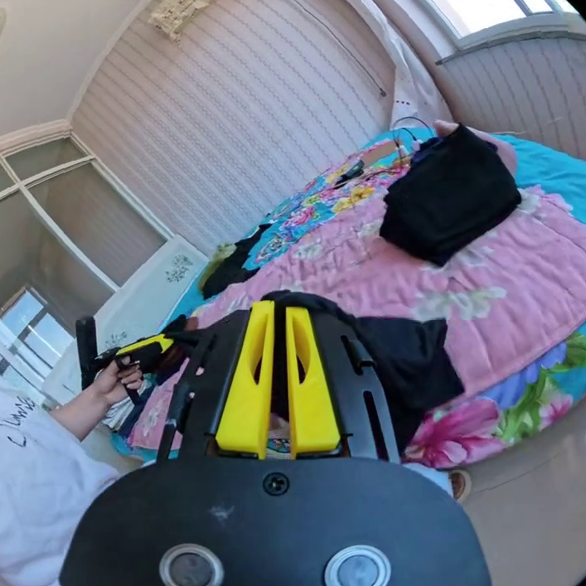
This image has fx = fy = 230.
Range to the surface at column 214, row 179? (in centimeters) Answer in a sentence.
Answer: Seen from the camera, the surface at column 214, row 179 lies at a depth of 210.8 centimeters.
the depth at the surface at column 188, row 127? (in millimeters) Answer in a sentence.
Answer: From the viewpoint of this photo, the surface at column 188, row 127 is 1765 millimeters away.
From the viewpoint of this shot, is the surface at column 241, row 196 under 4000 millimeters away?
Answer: yep
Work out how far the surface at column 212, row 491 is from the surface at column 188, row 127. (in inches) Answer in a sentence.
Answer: The segment joining the surface at column 212, row 491 and the surface at column 188, row 127 has a length of 100.9 inches.
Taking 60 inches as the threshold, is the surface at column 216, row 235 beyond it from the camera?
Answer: yep
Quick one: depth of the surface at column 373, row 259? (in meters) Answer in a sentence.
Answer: The z-distance from the camera to the surface at column 373, row 259 is 0.709 meters.
